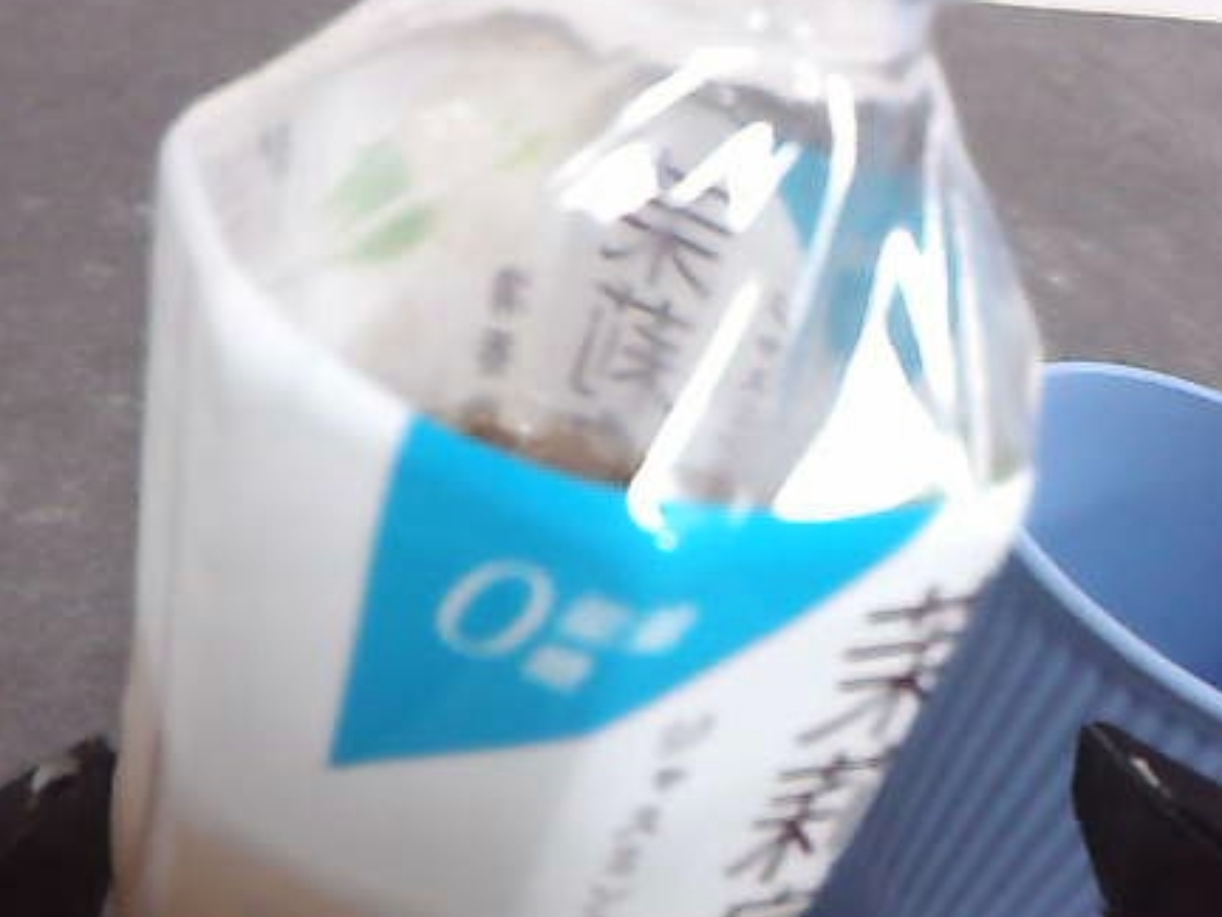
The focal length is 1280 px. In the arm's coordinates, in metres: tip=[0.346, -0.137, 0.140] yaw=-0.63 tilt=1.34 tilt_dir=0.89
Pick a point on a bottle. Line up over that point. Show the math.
Bottle: pixel (592, 338)
Spot straight below the gripper: (614, 769)
Offset right in the picture ≈ -0.012 m
Offset up in the picture ≈ -0.011 m (measured parallel to the ground, though from here the point appears above the landing spot)
Picture right, in the arm's axes = (cos(yaw), sin(yaw)) = (cos(-0.63), sin(-0.63)) = (0.808, -0.589)
Picture up, in the arm's axes = (-sin(yaw), cos(yaw)) = (0.589, 0.808)
Move = offset right * picture right + offset up * picture up = -0.012 * (0.808, -0.589) + (-0.011) * (0.589, 0.808) = (-0.016, -0.002) m
New position = tip + move = (0.346, -0.137) + (-0.016, -0.002) = (0.330, -0.139) m
Distance to move = sqrt((-0.016)^2 + (-0.002)^2) = 0.016 m
Lined up before the move (within 0.02 m)? 0.016 < 0.02, so yes
